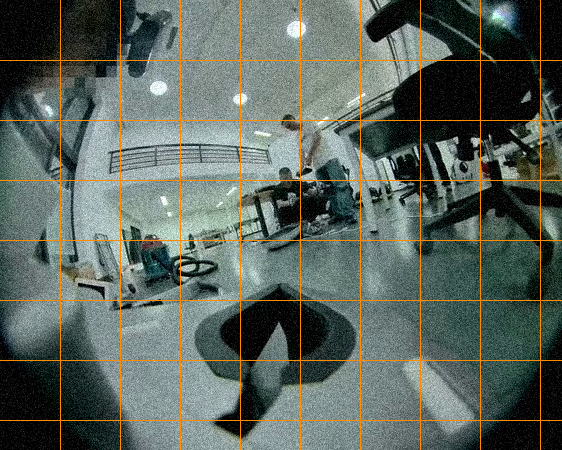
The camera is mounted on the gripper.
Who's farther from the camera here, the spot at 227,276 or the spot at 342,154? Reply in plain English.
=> For the spot at 227,276 versus the spot at 342,154, the deeper object is the spot at 342,154.
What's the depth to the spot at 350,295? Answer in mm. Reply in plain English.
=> The scene depth at the spot at 350,295 is 323 mm.
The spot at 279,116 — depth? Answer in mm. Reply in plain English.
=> The camera is separated from the spot at 279,116 by 6078 mm.
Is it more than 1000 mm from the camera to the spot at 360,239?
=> no
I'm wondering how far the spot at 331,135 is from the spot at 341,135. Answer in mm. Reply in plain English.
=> As the crow flies, the spot at 341,135 to the spot at 331,135 is 3625 mm.
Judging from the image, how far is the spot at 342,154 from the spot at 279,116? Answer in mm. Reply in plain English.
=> In the real scene, the spot at 342,154 and the spot at 279,116 are separated by 4901 mm, point to point.
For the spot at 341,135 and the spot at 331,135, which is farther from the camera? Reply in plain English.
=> In terms of distance to the camera, between the spot at 341,135 and the spot at 331,135 the larger belongs to the spot at 331,135.
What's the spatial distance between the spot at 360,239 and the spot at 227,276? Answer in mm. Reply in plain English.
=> The estimated distance from the spot at 227,276 to the spot at 360,239 is 897 mm.
